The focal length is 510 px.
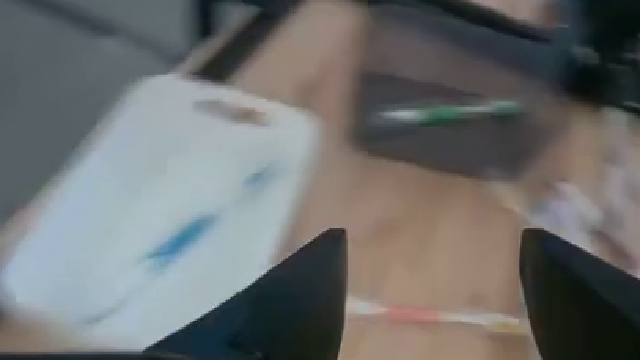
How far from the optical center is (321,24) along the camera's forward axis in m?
0.592

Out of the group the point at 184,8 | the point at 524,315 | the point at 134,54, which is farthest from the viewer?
the point at 184,8

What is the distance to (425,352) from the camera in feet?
1.222

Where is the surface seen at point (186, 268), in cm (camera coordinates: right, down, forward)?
(-9.5, 6.4, 39.1)

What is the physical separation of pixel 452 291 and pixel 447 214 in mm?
74

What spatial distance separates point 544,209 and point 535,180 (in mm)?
37

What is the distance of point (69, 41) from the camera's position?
1.758m

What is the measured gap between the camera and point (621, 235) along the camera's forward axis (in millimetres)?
449

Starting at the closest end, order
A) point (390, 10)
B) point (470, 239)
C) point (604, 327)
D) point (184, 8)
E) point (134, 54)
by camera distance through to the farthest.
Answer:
point (604, 327) < point (470, 239) < point (390, 10) < point (134, 54) < point (184, 8)

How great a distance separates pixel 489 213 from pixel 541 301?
382mm

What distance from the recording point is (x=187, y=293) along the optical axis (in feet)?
1.246

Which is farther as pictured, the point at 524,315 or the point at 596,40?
the point at 596,40

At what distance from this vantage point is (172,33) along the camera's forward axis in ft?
6.020

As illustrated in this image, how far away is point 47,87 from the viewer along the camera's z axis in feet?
5.354

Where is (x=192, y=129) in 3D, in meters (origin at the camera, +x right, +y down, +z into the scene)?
(-0.103, -0.042, 0.440)

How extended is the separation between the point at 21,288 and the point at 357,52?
38.9 centimetres

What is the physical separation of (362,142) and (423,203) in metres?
0.085

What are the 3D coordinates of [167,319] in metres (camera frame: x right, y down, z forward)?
(-0.102, 0.095, 0.368)

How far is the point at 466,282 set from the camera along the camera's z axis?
409 millimetres

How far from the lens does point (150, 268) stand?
0.385 m

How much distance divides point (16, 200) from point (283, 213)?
1.207m

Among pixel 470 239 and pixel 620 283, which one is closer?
pixel 620 283

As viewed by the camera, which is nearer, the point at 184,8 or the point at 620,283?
the point at 620,283
